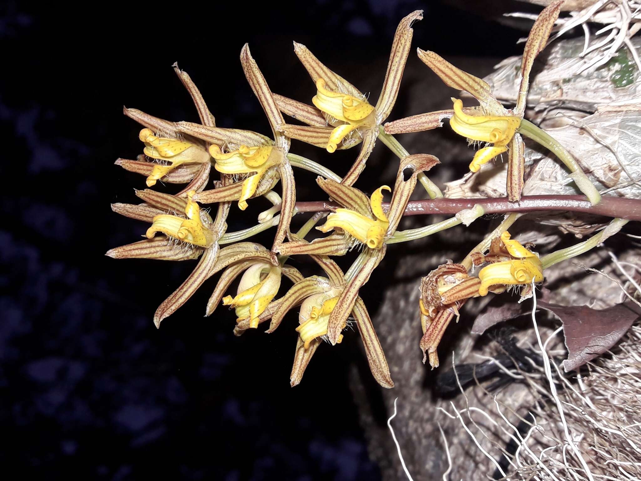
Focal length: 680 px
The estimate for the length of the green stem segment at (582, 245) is 2 cm.
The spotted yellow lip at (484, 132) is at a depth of 15 cm.
